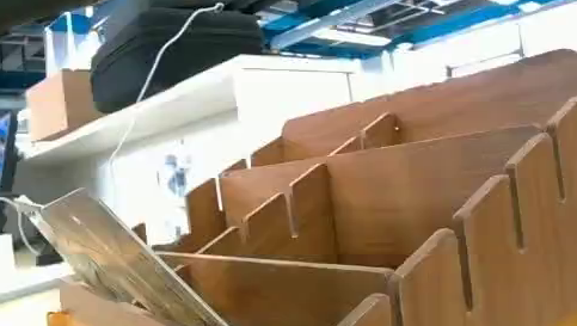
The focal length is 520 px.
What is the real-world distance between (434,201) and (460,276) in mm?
74

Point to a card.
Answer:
[123, 265]

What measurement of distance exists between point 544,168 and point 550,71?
2.92 inches

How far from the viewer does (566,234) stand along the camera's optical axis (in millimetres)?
153

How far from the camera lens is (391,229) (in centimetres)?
21.6

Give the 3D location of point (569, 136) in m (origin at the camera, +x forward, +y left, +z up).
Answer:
(0.157, -0.085, 0.008)

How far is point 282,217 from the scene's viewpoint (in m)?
0.222

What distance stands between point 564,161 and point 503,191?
0.106 feet

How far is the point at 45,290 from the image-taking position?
64.3 cm

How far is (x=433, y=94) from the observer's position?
0.246 metres

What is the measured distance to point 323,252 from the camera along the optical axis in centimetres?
23.4

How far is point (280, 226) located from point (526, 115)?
112 mm

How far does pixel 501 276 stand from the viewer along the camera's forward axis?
0.442 feet

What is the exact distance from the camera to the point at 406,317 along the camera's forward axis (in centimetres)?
11.5

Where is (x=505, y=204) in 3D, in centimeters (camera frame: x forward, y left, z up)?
(13.7, -5.8, -1.1)
